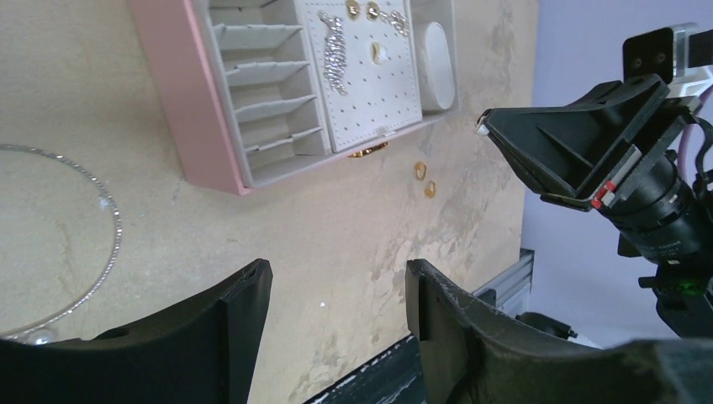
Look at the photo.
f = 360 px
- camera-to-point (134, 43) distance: 217 millimetres
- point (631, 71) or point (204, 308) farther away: point (631, 71)
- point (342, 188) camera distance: 360 millimetres
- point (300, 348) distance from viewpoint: 348 millimetres
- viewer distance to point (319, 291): 356 millimetres
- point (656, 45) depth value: 266 millimetres
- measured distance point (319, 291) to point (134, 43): 249 millimetres
